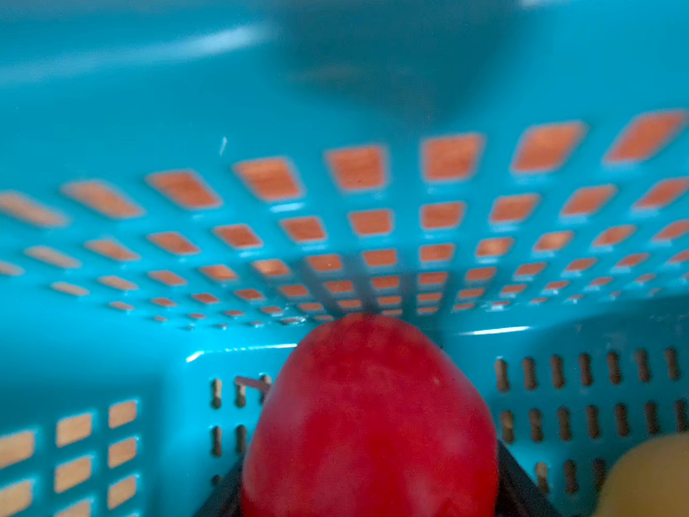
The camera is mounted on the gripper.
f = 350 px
depth from camera for the surface at 168,500
No need to be exact. Its depth is about 5 inches.
Which one is less deep in the scene, the red-yellow fruit seen at 369,415 or the surface at 156,357? The red-yellow fruit seen at 369,415 is nearer.
Can you estimate how far the surface at 442,280 is from the surface at 297,482? No need to be exact. Best guess: 2 inches.
How much distance lies between the surface at 276,502 and the surface at 398,468, point to point? No need to be exact. Just about 1 inch.
Compute the depth of the surface at 489,346 in camera coordinates. No need to be exact. 4 inches, roughly.
Looking at this photo, what's the depth of the surface at 442,280? No need to be exact. Looks like 3 inches.
Tell me the distance between the surface at 489,346 and the surface at 156,357. No need to be exact. Close to 4 inches.
Can you tell if the surface at 276,502 is more than 6 inches away from the camera? Reply YES or NO. NO.
